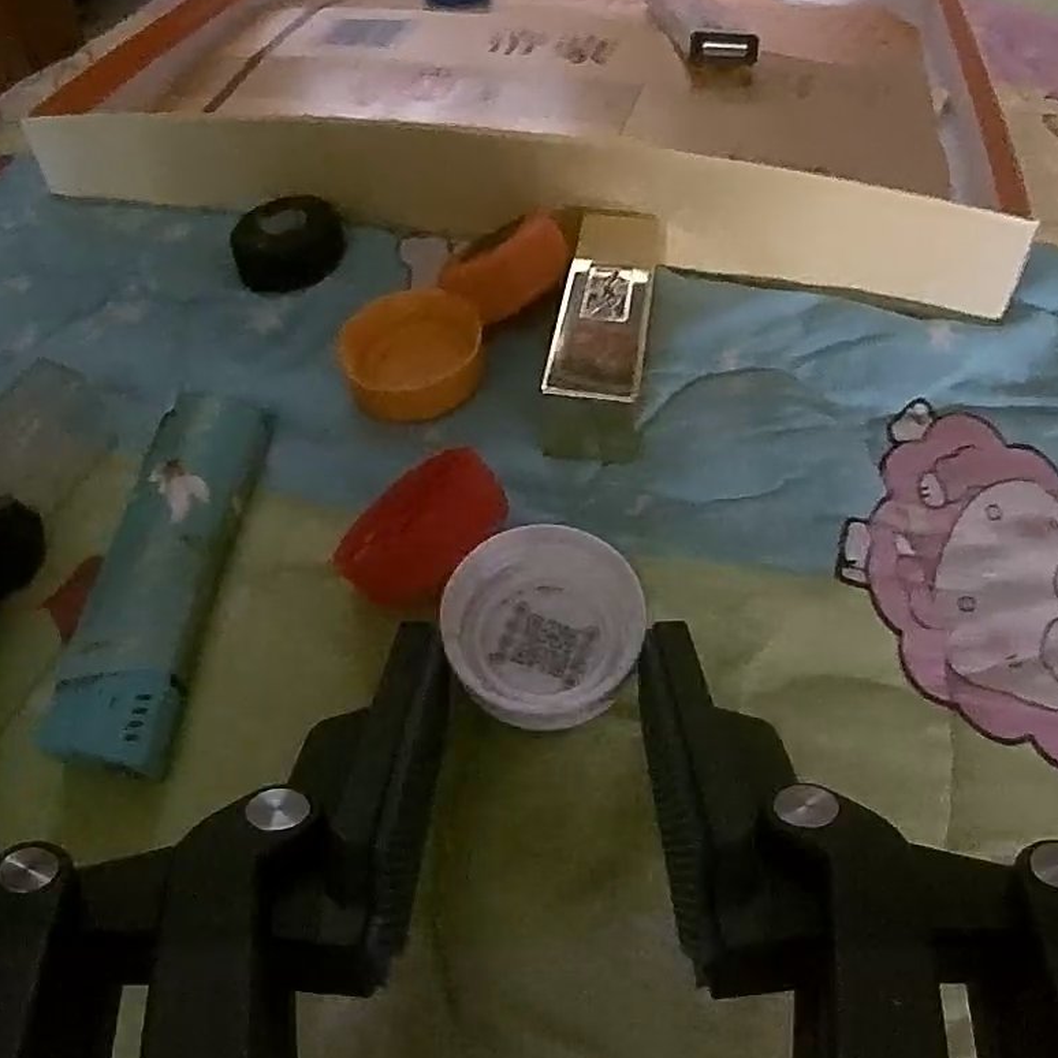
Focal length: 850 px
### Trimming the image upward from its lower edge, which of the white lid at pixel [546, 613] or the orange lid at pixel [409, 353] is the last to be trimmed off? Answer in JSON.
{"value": "the orange lid"}

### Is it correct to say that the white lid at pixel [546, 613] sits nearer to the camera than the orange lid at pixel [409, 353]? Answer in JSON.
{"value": "yes"}

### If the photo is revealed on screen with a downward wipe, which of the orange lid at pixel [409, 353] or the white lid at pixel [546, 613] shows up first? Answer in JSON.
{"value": "the orange lid"}

